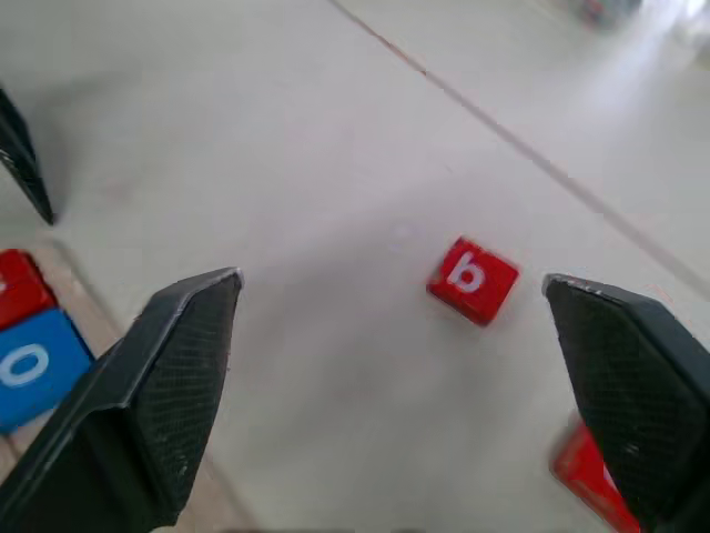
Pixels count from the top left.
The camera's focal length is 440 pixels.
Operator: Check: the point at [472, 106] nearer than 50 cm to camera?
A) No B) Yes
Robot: B)
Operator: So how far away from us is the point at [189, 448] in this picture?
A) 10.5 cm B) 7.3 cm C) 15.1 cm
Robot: B)
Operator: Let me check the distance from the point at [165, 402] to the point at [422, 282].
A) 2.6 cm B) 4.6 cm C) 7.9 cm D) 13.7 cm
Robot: D)
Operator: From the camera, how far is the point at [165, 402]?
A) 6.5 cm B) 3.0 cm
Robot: A)
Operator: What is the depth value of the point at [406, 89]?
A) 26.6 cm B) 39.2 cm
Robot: A)
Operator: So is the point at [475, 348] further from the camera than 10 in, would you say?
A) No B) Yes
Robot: A)
